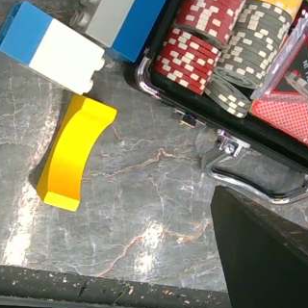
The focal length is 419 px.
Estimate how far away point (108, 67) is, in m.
0.296
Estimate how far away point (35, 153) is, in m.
0.292
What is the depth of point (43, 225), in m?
0.307
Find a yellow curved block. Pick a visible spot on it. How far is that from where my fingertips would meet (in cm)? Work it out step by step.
Where the fingertips would meet: pixel (91, 197), depth ≈ 14.9 cm
Yellow curved block: pixel (72, 154), depth ≈ 29.2 cm
Forward = object depth - fingertip depth = 29.2 - 14.9 = 14.3 cm
Right of the fingertips ≈ -1.5 cm
Down from the fingertips ≈ -1.3 cm
Straight-line distance = √(forward² + right² + down²) = √(14.3² + (-1.5)² + (-1.3)²) = 14.4 cm
